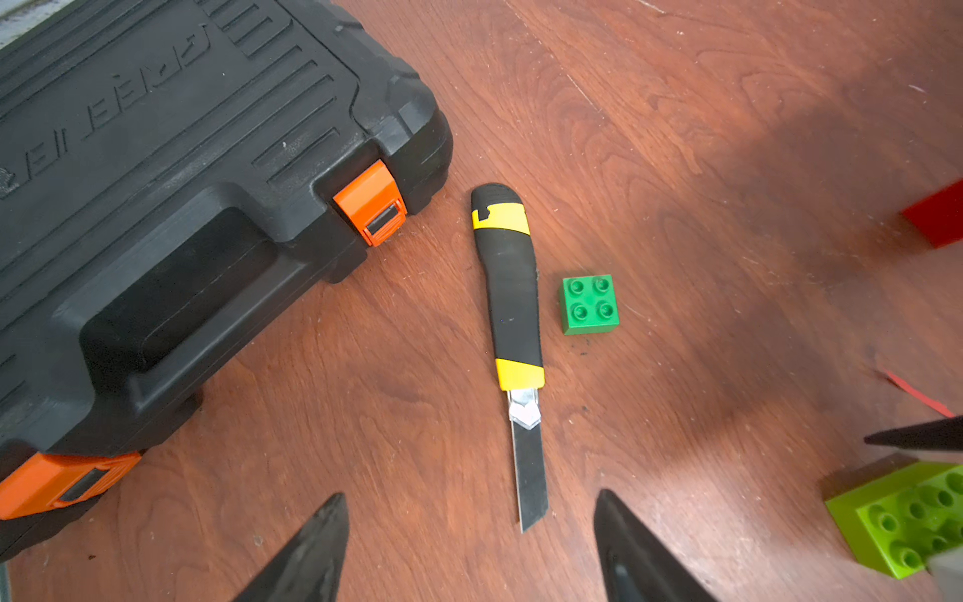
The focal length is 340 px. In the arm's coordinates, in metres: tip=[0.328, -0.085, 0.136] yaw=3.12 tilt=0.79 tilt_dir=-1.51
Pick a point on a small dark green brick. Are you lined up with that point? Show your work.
Small dark green brick: pixel (588, 304)
Where the gripper would land if lowered straight down: (491, 460)
Error right in the picture ≈ 0.065 m
Error up in the picture ≈ 0.088 m
Picture right, in the arm's axes = (cos(yaw), sin(yaw)) = (cos(3.12), sin(3.12)) = (-1.000, 0.022)
Picture up, in the arm's axes = (-sin(yaw), cos(yaw)) = (-0.022, -1.000)
Move = error right * picture right + error up * picture up = 0.065 * (-1.000, 0.022) + 0.088 * (-0.022, -1.000) = (-0.067, -0.087) m
New position = tip + move = (0.328, -0.085) + (-0.067, -0.087) = (0.261, -0.172) m
Length of the move = sqrt((-0.067)^2 + (-0.087)^2) = 0.110 m
Lined up (within 0.02 m)? 0.110 >= 0.02, so no
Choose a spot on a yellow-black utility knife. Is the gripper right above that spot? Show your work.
Yellow-black utility knife: pixel (512, 292)
Where the gripper would land if lowered straight down: (491, 460)
Error right in the picture ≈ 0.018 m
Error up in the picture ≈ 0.099 m
Picture right, in the arm's axes = (cos(yaw), sin(yaw)) = (cos(3.12), sin(3.12)) = (-1.000, 0.022)
Picture up, in the arm's axes = (-sin(yaw), cos(yaw)) = (-0.022, -1.000)
Move = error right * picture right + error up * picture up = 0.018 * (-1.000, 0.022) + 0.099 * (-0.022, -1.000) = (-0.020, -0.099) m
New position = tip + move = (0.328, -0.085) + (-0.020, -0.099) = (0.308, -0.184) m
Length of the move = sqrt((-0.020)^2 + (-0.099)^2) = 0.101 m
Lined up (within 0.02 m)? 0.101 >= 0.02, so no
